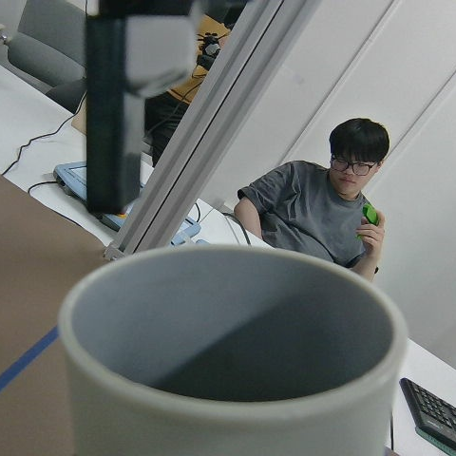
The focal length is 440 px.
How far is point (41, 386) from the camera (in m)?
0.382
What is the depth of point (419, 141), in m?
2.159
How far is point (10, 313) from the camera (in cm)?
43.1
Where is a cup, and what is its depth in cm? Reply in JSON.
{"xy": [207, 351], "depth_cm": 15.0}
